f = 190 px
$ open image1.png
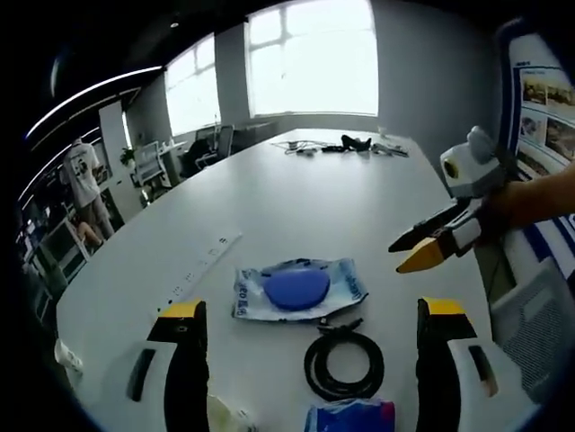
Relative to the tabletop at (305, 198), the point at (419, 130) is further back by 42 inches.
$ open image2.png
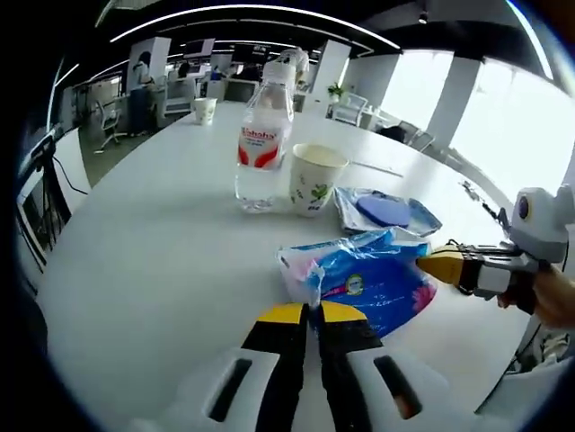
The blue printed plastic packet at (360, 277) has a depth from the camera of 5 inches.
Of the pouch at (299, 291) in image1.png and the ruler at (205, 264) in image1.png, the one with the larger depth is the ruler.
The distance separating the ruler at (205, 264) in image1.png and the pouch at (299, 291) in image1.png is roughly 9 inches.
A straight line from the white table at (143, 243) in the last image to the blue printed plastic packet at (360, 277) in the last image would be 9 inches long.
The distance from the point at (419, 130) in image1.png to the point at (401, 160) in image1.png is 50 inches.
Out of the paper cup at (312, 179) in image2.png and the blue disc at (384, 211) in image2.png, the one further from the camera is the blue disc.
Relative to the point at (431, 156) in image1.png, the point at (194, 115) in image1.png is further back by 36 inches.
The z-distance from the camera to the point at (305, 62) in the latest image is 70 inches.
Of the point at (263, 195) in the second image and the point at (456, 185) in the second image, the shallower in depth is the point at (263, 195) in the second image.
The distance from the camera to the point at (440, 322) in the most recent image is 7 inches.
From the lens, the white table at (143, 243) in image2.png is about 6 inches away.
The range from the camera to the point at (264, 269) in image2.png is 7 inches.
